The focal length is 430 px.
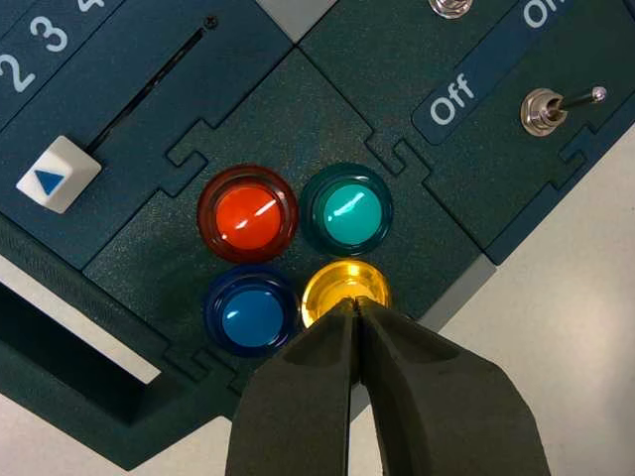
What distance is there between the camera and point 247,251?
138mm

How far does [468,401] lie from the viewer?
72 millimetres

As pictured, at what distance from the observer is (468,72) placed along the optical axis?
146 millimetres

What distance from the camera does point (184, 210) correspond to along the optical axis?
0.453 ft

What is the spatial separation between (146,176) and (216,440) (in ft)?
0.587

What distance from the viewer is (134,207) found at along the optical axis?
0.135m

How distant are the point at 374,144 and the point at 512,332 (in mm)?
189

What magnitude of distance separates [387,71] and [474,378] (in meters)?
0.102

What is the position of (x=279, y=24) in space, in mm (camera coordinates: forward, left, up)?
(133, 12, 66)

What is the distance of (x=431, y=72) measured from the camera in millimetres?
144

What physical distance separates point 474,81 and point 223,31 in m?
0.085

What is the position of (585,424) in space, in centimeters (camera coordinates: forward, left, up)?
(29.9, -19.1, -13.4)

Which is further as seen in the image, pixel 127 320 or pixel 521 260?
pixel 521 260

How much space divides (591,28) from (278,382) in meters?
0.164

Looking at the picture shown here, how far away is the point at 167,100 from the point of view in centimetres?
13.1

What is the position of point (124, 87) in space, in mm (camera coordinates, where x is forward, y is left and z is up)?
(128, 57, 45)

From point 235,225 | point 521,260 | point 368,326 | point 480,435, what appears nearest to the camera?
point 480,435

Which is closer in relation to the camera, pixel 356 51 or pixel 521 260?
pixel 356 51

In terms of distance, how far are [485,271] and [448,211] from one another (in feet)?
0.094

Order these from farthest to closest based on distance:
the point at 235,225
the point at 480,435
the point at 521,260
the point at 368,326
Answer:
the point at 521,260
the point at 235,225
the point at 368,326
the point at 480,435

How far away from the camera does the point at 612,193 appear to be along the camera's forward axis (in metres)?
0.266

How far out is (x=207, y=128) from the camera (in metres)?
0.135

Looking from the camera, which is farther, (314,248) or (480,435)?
(314,248)
